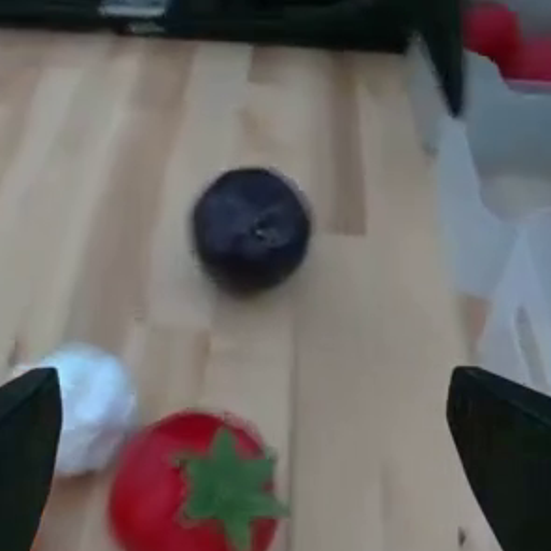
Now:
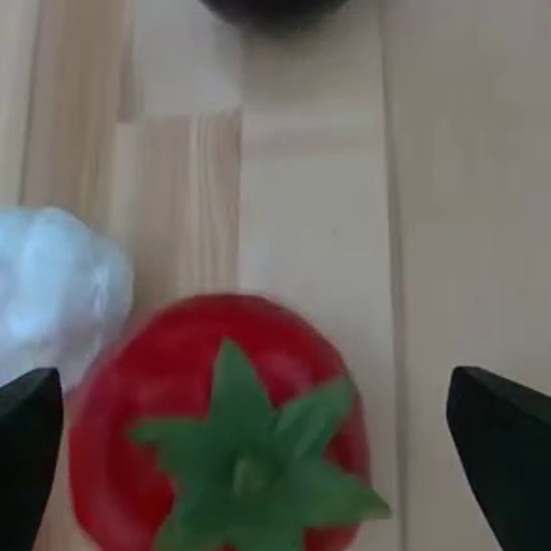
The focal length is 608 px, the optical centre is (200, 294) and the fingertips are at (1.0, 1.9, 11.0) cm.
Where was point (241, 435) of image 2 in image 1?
[222, 470]
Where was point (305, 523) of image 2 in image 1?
[254, 515]
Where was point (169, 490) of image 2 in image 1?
[185, 489]
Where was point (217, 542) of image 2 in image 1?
[211, 514]
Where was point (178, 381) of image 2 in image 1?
[192, 441]
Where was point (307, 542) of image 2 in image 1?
[253, 527]
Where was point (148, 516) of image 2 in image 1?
[174, 500]
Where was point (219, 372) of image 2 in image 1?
[216, 438]
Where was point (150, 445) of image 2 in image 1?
[178, 466]
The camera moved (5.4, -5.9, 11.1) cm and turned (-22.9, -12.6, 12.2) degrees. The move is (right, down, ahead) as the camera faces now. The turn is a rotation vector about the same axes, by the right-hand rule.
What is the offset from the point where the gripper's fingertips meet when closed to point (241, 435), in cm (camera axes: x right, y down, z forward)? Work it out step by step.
Same point in image 1: (222, 470)
Lens distortion: small
With the camera's turn undone = (222, 470) rotated by (22.9, 12.6, -12.2) degrees = (368, 201)
Disparity in y = 201 - 435 = -234 px
Pixels from centre = 201 - 294 = -93 px
Depth = (focal length * move down - pixels from centre * move ahead) / disparity = (608 * (-5.9) - (-93) * 11.1) / (-234) = (-3587.2 - (-1032.3)) / (-234) = -2554.9 / (-234) = 10.9 cm
Right of the camera = (x - centre x) * depth / focal length = (241 - 200) * 10.9 / 608 = 0.7 cm
Down from the camera = (y - centre y) * depth / focal length = (435 - 294) * 10.9 / 608 = 2.5 cm
From the fingertips = (right, down, depth) - fingertips = (0.7, 2.5, 10.9) - (1.0, 1.9, 11.0) = (-0.3, 0.6, -0.1) cm
Would the fingertips close on that exact spot? yes
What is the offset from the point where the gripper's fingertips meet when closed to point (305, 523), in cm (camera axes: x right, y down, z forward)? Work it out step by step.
Same point in image 1: (254, 515)
Lens distortion: small
With the camera's turn undone = (254, 515) rotated by (22.9, 12.6, -12.2) degrees = (408, 238)
Disparity in y = 238 - 523 = -285 px
Pixels from centre = 238 - 294 = -56 px
Depth = (focal length * move down - pixels from centre * move ahead) / disparity = (608 * (-5.9) - (-56) * 11.1) / (-285) = (-3587.2 - (-621.6)) / (-285) = -2965.6 / (-285) = 10.4 cm
Right of the camera = (x - centre x) * depth / focal length = (305 - 200) * 10.4 / 608 = 1.8 cm
Down from the camera = (y - centre y) * depth / focal length = (523 - 294) * 10.4 / 608 = 3.9 cm
From the fingertips = (right, down, depth) - fingertips = (1.8, 3.9, 10.4) - (1.0, 1.9, 11.0) = (0.8, 2.0, -0.6) cm
Would the fingertips close on that exact spot? maybe
